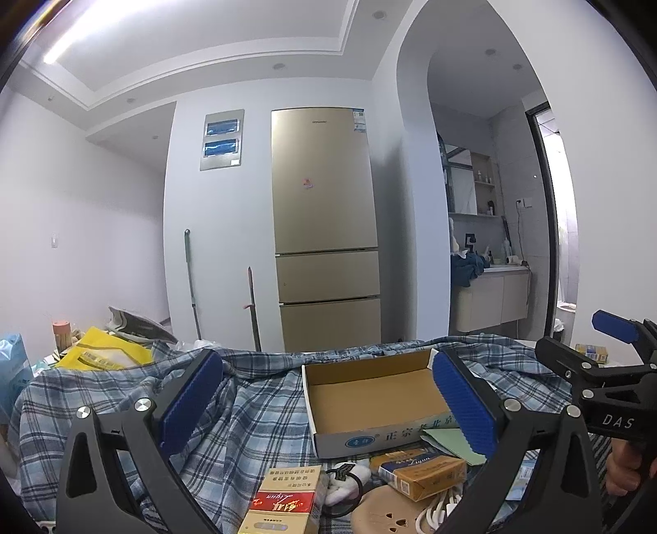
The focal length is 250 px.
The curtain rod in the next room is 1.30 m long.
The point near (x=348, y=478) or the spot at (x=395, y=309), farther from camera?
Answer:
the spot at (x=395, y=309)
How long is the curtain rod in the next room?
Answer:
1.30 m
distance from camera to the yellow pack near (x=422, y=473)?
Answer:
around 14.2 cm
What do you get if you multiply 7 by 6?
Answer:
42
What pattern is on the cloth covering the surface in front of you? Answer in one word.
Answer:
Plaid
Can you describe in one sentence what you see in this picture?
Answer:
Black gripper arms with blue pads reach over a cluttered surface covered in cloth, with an open box and small packages on it, and a tall gold refrigerator stands against a white wall behind.
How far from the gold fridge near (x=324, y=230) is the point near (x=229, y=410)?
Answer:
around 104.4 cm
